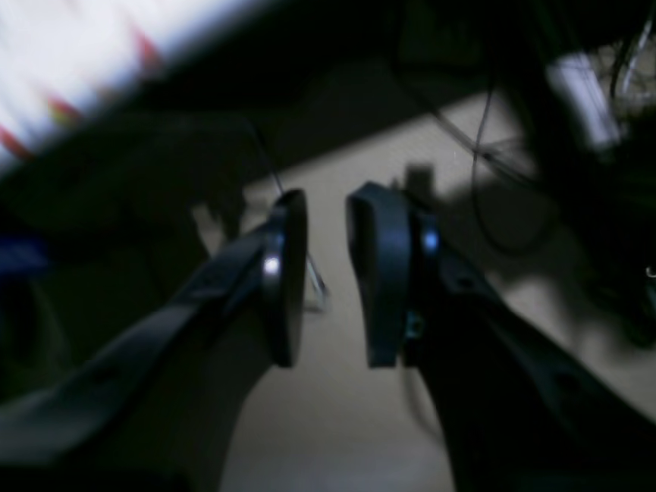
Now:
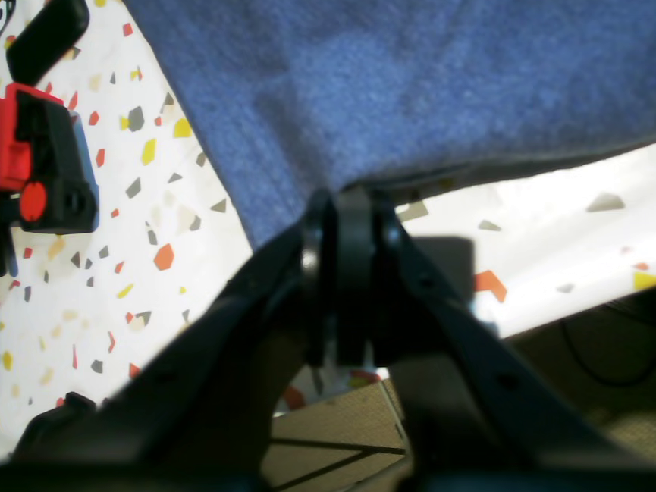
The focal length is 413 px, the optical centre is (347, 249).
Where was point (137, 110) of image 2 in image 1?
out of view
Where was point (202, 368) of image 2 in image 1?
on the gripper
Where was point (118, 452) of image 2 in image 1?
on the gripper
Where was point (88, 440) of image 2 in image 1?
on the gripper
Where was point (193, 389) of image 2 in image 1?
on the gripper
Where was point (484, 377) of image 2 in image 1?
on the gripper
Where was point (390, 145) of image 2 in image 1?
out of view
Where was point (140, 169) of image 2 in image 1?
out of view
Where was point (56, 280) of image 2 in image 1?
out of view
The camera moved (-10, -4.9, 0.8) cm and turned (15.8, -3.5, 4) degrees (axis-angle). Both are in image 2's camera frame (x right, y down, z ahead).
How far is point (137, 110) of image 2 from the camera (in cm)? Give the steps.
Match in image 1: out of view, so can't triangulate
Depth by eye ≈ 23.3 cm
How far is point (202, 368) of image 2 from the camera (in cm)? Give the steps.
Match in image 1: it moves with the camera, so can't triangulate
Depth by eye ≈ 6.4 cm
